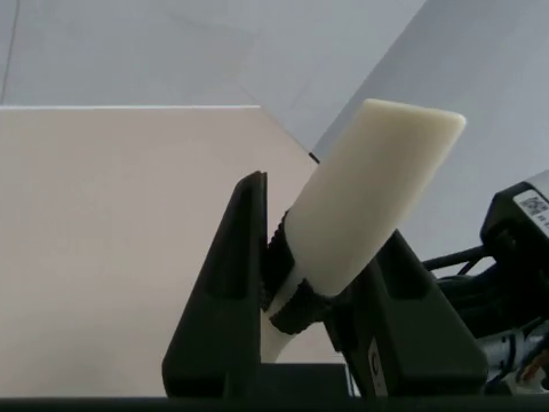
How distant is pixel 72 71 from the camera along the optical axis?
52.7cm

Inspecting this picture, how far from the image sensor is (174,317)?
1.368 feet

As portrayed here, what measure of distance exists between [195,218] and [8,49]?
304mm

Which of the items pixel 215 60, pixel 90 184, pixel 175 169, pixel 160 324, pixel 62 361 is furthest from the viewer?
pixel 215 60

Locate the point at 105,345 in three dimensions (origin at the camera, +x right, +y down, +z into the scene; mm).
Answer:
(-162, 134, 353)

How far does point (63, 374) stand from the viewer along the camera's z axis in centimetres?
31.7

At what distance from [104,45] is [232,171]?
0.282m

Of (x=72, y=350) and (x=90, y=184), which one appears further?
(x=90, y=184)

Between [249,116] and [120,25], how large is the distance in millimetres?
375

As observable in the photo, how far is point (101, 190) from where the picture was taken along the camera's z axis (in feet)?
1.572

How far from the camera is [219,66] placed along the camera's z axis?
2.395 feet

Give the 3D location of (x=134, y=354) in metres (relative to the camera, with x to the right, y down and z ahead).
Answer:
(-0.139, 0.146, 0.363)

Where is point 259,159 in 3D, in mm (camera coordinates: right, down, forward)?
(-34, -92, 763)

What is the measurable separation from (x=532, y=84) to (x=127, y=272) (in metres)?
1.118

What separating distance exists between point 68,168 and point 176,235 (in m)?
0.159

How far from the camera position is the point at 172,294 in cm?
43.5

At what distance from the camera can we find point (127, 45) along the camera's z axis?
564mm

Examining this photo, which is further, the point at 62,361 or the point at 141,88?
the point at 141,88

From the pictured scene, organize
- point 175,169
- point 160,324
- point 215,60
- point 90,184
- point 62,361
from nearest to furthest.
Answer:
point 62,361 → point 160,324 → point 90,184 → point 175,169 → point 215,60

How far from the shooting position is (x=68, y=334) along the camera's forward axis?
0.341m

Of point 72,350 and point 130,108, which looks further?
point 130,108

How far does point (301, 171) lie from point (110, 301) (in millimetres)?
525

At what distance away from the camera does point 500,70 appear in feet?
3.384
